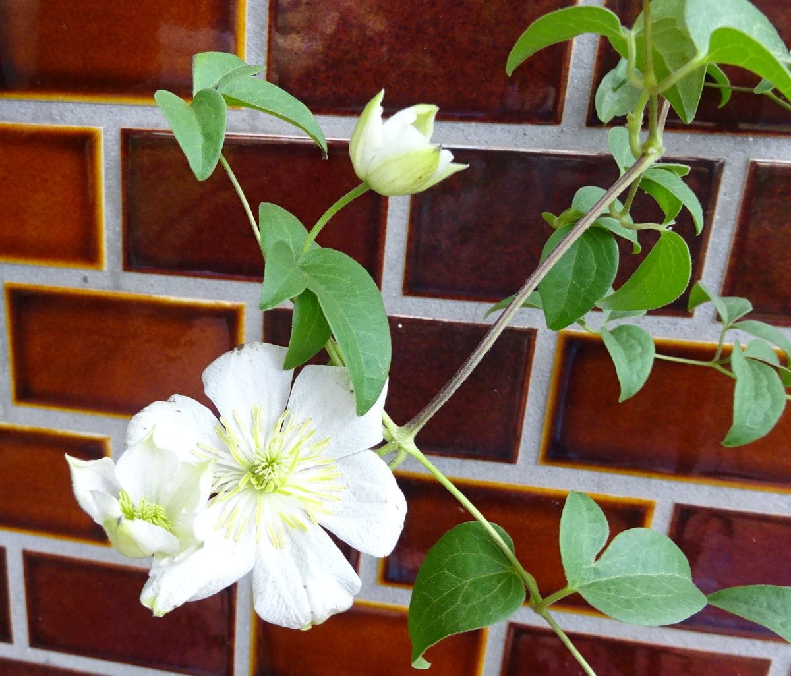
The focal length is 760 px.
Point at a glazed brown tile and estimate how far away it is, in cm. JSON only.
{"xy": [513, 228], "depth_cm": 31.0}
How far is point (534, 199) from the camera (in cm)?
30.5
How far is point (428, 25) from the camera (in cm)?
29.5
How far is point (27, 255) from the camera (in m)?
0.34
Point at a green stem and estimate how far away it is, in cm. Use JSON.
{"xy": [525, 292], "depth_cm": 22.3}
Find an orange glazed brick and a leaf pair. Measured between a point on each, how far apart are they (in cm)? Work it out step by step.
Orange glazed brick: at (509, 515), depth ≈ 34.6 cm
Leaf pair: at (325, 302), depth ≈ 20.5 cm
Gap across the image ≈ 11.5 cm
Depth gap = 34.6 - 20.5 = 14.1 cm
Distance = sqrt(gap across the image^2 + depth gap^2) = sqrt(11.5^2 + 14.1^2) = 18.2 cm
